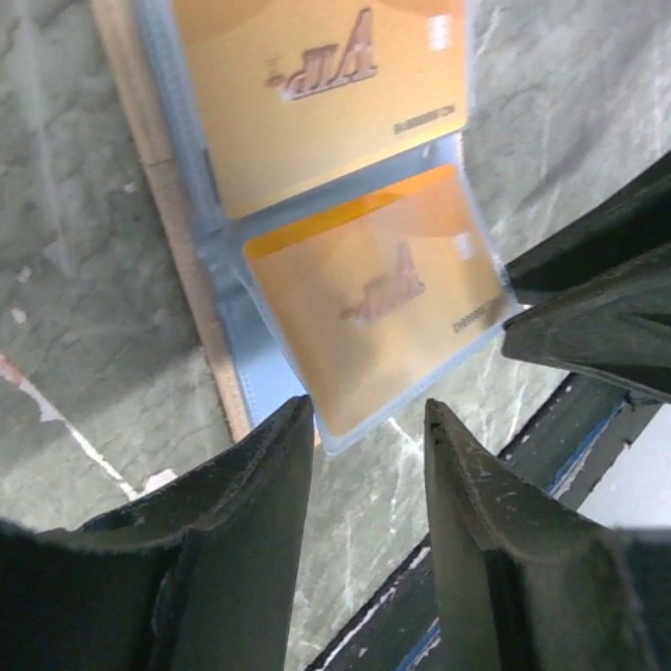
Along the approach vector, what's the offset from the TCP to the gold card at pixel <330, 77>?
59 millimeters.
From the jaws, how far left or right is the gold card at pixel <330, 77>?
Left 9 millimeters.
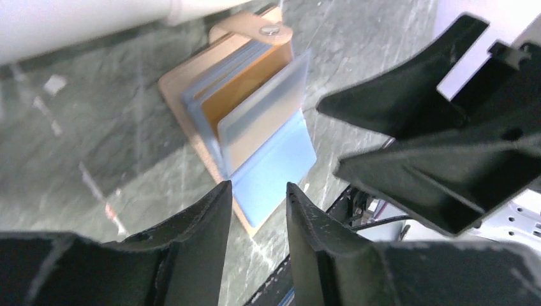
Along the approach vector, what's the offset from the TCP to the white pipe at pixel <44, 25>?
7 millimeters.
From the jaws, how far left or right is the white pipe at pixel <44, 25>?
Left 67 millimeters.
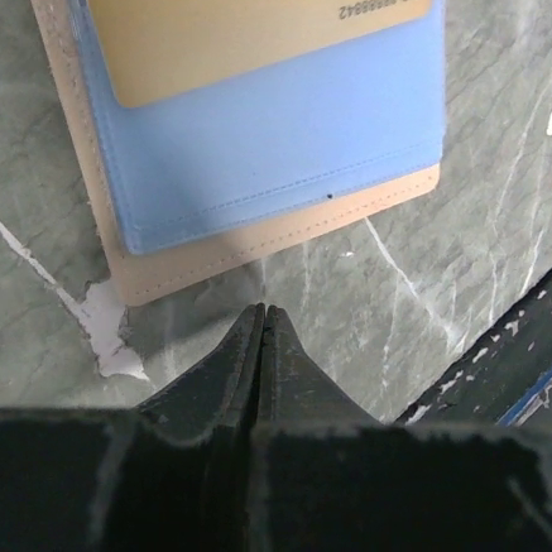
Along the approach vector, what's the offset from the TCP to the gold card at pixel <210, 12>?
24 millimeters.
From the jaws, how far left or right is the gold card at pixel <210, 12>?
Left 10 millimeters.
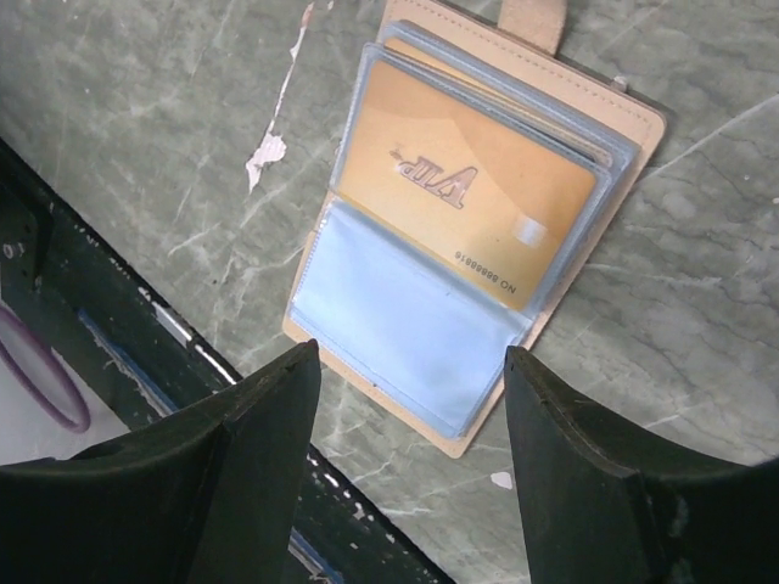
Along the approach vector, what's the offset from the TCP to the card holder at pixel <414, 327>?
42 millimeters.
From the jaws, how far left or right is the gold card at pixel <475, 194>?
Right 21 millimeters.
